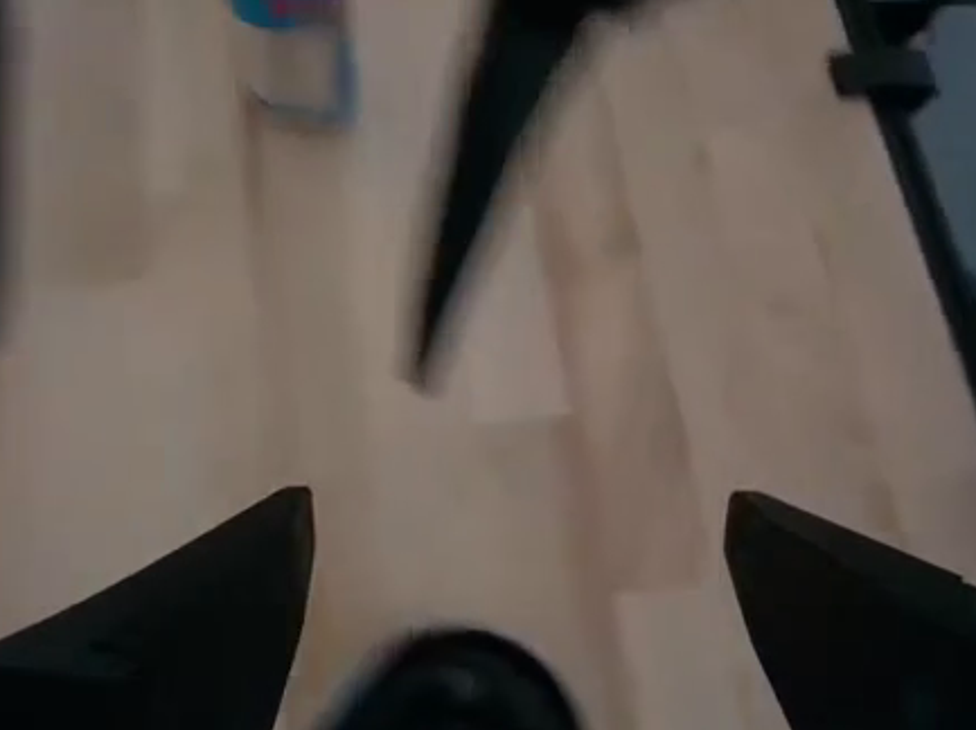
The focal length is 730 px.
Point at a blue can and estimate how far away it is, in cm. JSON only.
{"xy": [294, 34], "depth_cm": 30.0}
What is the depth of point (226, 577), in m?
0.073
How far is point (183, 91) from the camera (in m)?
0.362
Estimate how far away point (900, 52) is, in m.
0.408
